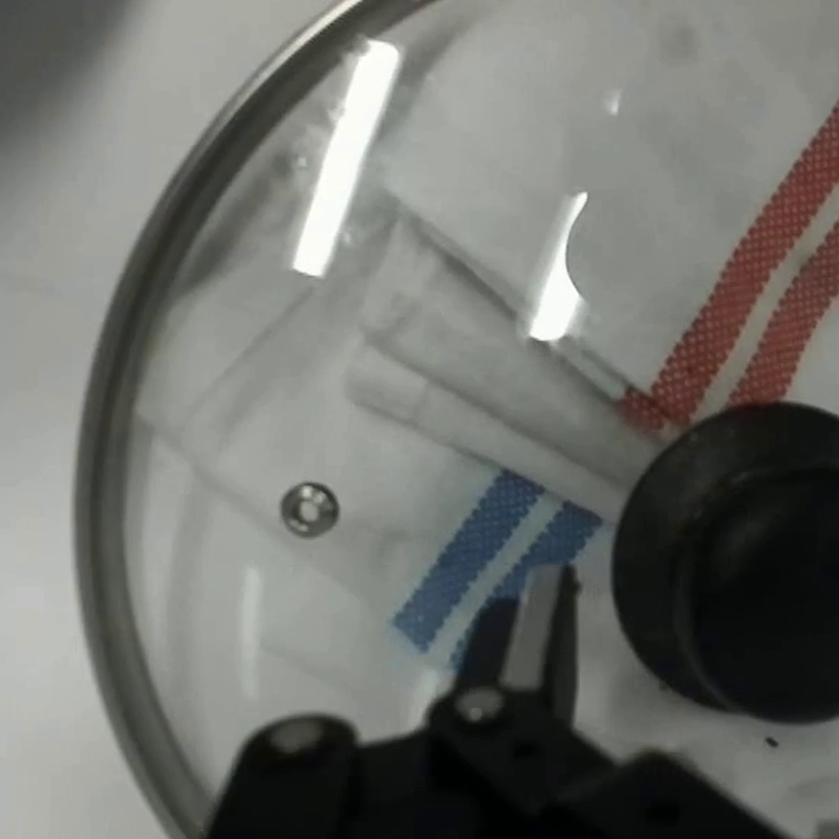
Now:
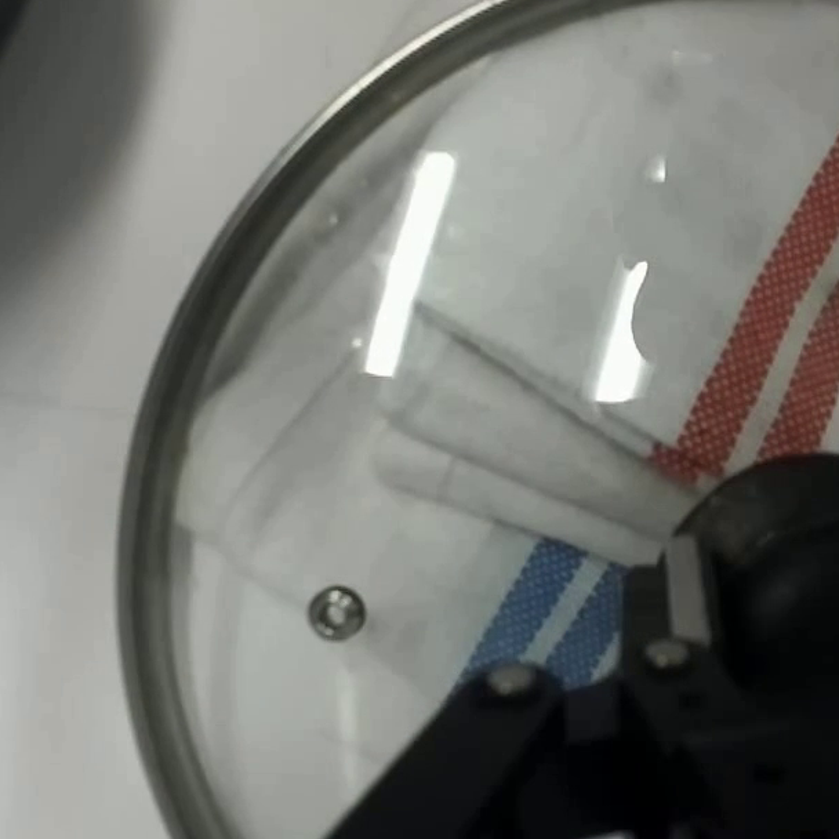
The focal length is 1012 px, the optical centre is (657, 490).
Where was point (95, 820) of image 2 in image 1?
[22, 706]
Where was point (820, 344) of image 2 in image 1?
[791, 311]
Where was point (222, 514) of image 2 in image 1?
[185, 411]
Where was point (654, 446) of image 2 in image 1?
[627, 390]
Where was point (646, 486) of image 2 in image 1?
[611, 429]
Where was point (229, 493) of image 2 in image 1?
[195, 391]
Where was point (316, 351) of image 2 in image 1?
[299, 259]
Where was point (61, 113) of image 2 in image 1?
out of view
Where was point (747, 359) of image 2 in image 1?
[724, 317]
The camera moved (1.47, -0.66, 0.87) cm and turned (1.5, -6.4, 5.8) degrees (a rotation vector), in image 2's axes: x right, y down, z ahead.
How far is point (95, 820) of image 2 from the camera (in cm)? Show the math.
In image 1: (22, 706)
Lens distortion: small
With the camera's turn undone = (22, 706) rotated by (-1.5, 6.4, -5.8) degrees = (191, 775)
Parallax in x = 191 − 95 = 96 px
Pixels from centre = 191 − 657 = -466 px
Depth = (focal length × move right − pixels from centre × move ahead) ÷ parallax = (1012 × 1.47 − (-466) × 0.87) ÷ 96 = (1487.64 − (-405.42)) ÷ 96 = 1893.06 ÷ 96 = 19.7 cm
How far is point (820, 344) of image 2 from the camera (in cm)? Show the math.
In image 1: (791, 311)
Lens distortion: small
With the camera's turn undone = (791, 311) rotated by (-1.5, 6.4, -5.8) degrees = (889, 316)
Parallax in x = 889 − 820 = 69 px
Pixels from centre = 889 − 657 = 232 px
Depth = (focal length × move right − pixels from centre × move ahead) ÷ parallax = (1012 × 1.47 − 232 × 0.87) ÷ 69 = (1487.64 − 201.84) ÷ 69 = 1285.8 ÷ 69 = 18.6 cm
